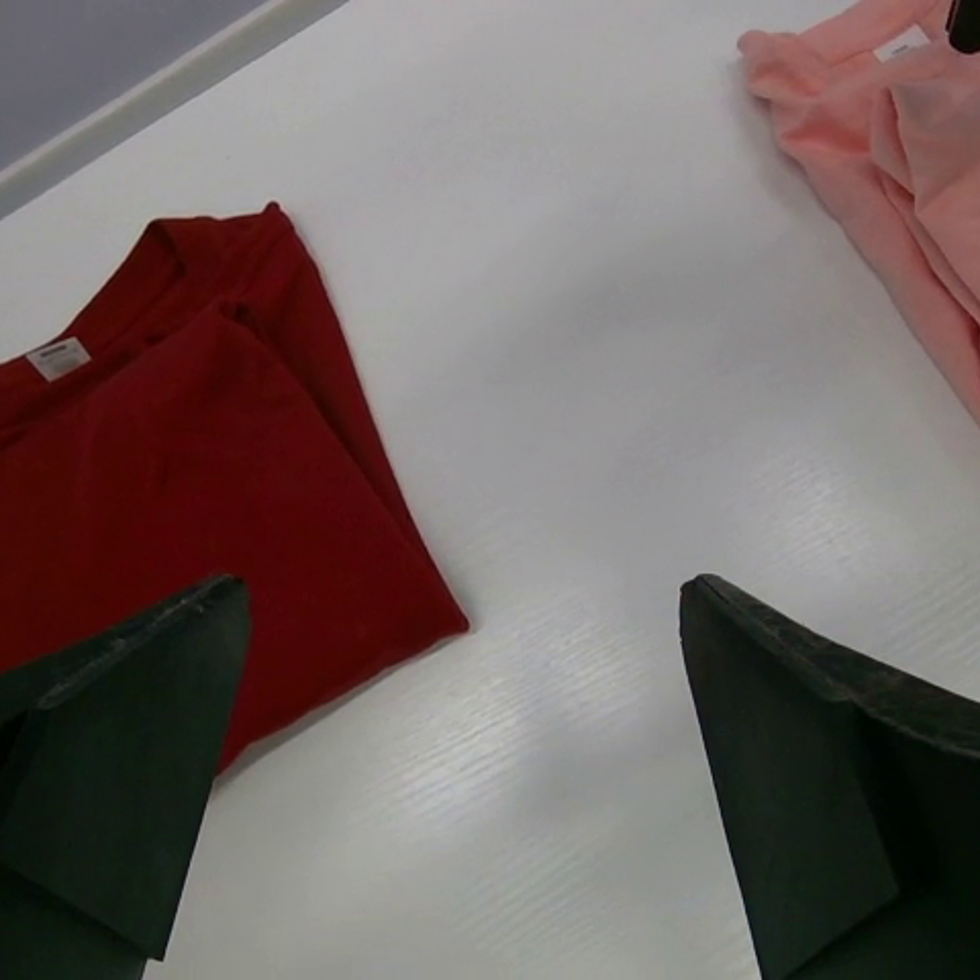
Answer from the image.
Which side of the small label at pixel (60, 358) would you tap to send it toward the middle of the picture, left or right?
Left
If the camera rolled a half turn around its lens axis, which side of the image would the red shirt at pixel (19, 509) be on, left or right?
Right
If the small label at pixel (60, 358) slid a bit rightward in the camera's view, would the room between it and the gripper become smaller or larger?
Smaller
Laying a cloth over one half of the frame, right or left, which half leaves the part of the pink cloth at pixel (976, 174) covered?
Right
